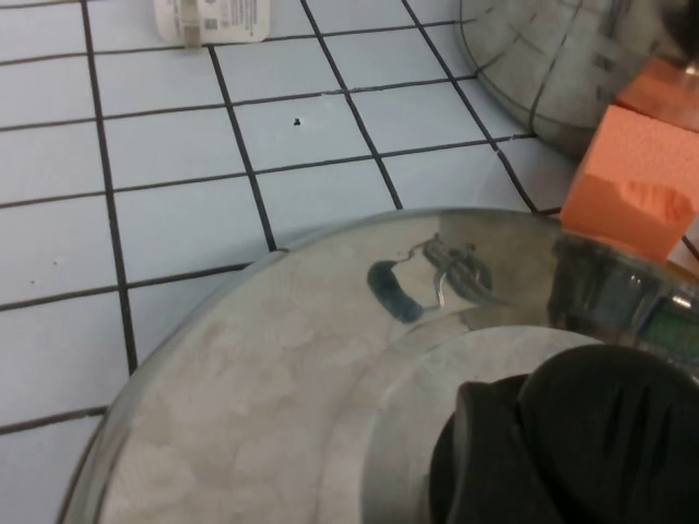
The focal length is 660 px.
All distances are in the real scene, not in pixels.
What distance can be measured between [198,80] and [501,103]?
0.124 m

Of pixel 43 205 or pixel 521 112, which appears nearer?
pixel 43 205

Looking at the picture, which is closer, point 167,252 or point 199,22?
point 167,252

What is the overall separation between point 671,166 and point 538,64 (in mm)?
67

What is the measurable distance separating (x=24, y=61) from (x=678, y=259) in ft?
0.838

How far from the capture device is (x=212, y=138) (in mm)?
245

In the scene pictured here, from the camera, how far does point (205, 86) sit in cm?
26.4

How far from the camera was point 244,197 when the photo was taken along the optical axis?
0.228m

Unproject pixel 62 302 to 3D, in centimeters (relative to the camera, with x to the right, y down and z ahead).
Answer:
(-8.2, 0.9, 19.2)

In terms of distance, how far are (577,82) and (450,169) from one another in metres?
0.053

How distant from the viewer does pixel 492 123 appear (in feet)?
0.884

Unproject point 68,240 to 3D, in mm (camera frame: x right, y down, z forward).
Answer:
(-86, -9, 207)

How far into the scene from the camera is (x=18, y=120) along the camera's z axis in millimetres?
240

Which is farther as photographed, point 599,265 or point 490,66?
point 490,66

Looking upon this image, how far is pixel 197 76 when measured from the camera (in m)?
0.268

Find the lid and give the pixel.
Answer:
(328, 371)

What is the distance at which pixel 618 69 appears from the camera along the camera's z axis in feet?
0.737

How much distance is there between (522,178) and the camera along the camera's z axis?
9.82 inches
